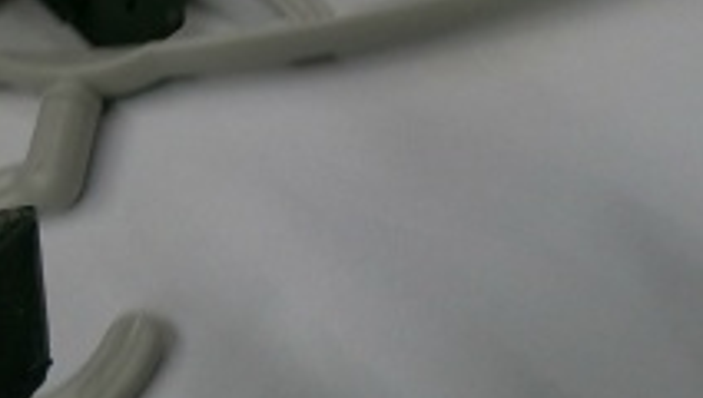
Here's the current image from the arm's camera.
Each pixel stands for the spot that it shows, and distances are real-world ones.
the spot at [459, 107] → the spot at [276, 147] length - 43 mm
depth to the spot at [87, 240] - 157 mm
distance the spot at [87, 240] to the spot at [618, 353] - 111 mm
the spot at [276, 147] z distance from camera - 165 mm
